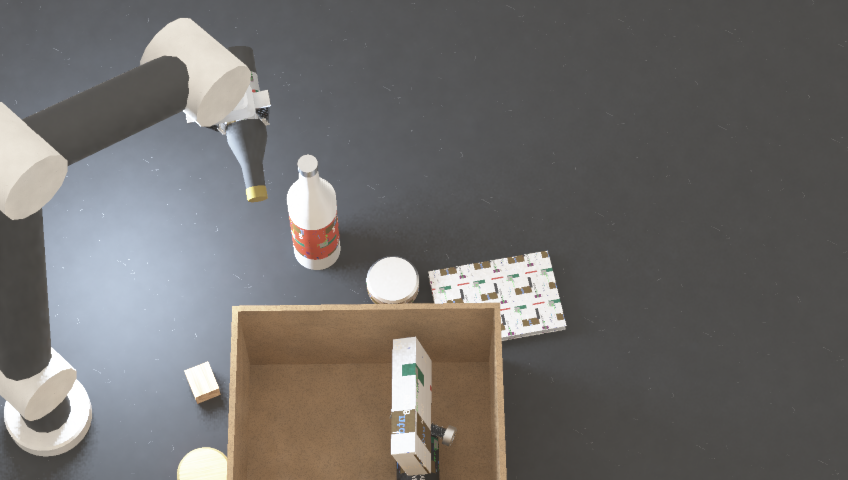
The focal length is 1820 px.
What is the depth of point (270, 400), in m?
2.88
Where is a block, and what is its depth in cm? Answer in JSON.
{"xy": [202, 382], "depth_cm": 286.7}
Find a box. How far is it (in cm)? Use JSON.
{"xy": [411, 406], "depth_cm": 268.9}
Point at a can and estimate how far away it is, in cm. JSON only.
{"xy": [392, 281], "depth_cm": 293.7}
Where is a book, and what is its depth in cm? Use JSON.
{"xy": [507, 286], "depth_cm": 295.5}
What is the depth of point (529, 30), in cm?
318.3
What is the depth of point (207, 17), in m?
3.19
